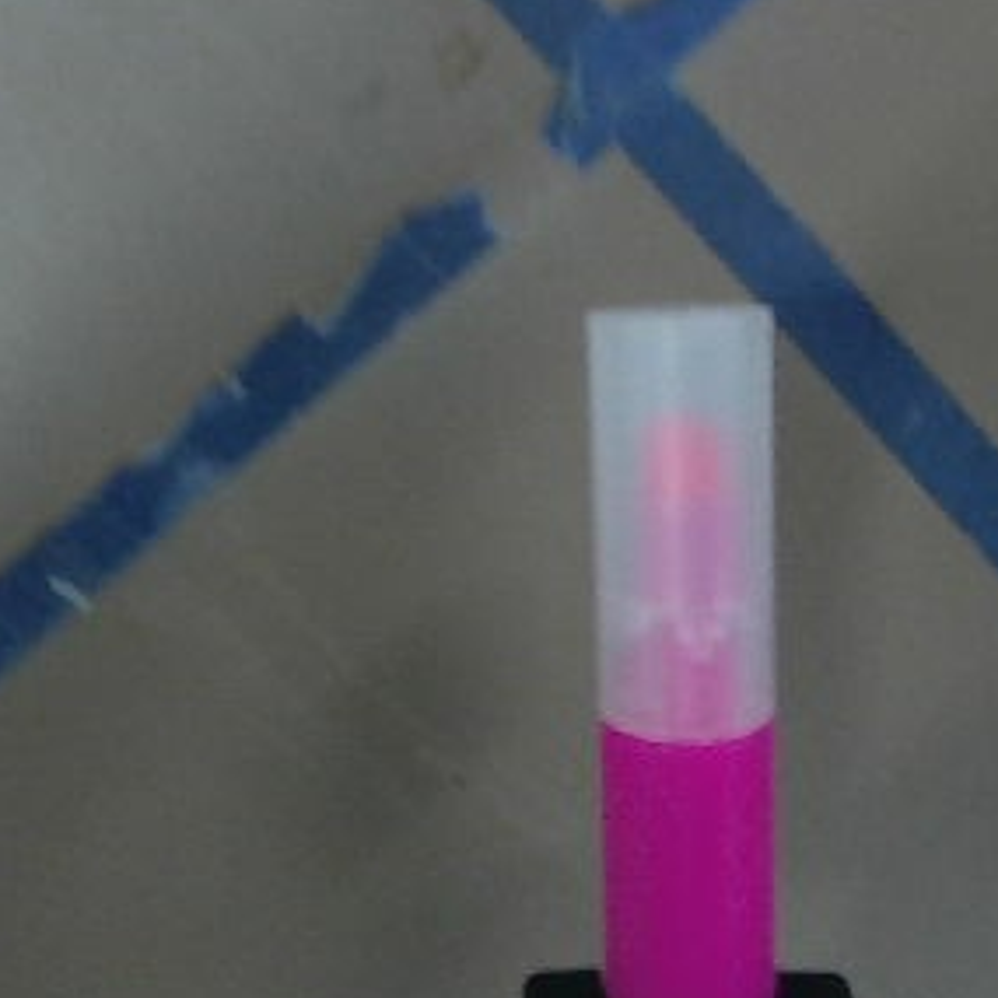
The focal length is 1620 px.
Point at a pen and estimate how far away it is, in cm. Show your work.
Pixel: (677, 376)
Edges: (605, 816), (773, 815)
Size in pixels = sqrt((773 - 605)^2 + (816 - 815)^2) = 168 px
Physical size: about 1.5 cm
Depth = focal length * physical size / size in pixels = 1620 * 1.5 / 168 = 14.5 cm
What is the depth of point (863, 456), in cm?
20.0
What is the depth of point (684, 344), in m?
0.143
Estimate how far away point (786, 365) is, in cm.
19.8
